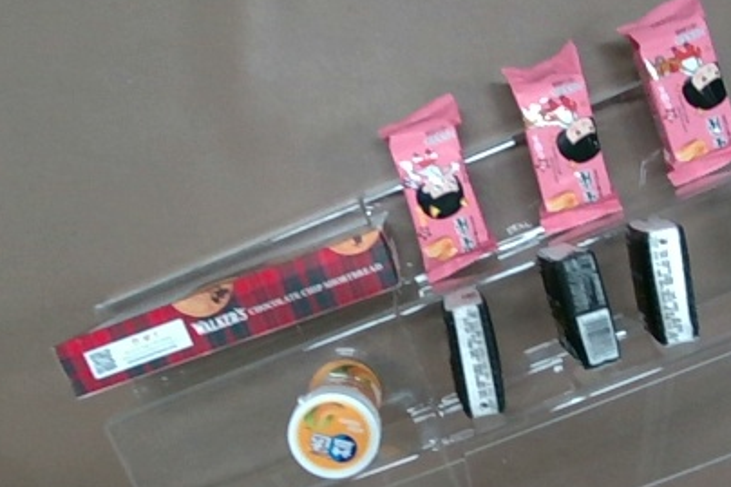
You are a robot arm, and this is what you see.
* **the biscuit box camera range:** 18.3 inches
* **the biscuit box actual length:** 9.4 inches
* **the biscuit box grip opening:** 1.7 inches
